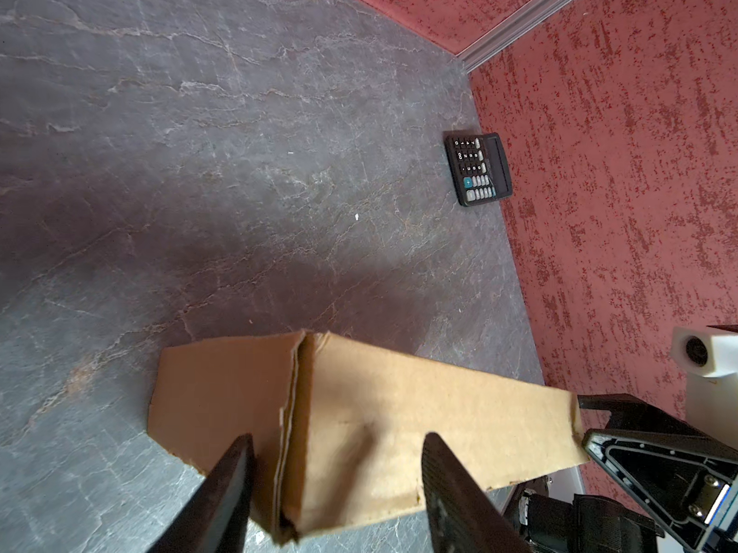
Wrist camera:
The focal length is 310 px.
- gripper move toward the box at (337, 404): 0.1 cm right; 0.9 cm up; 1.0 cm forward
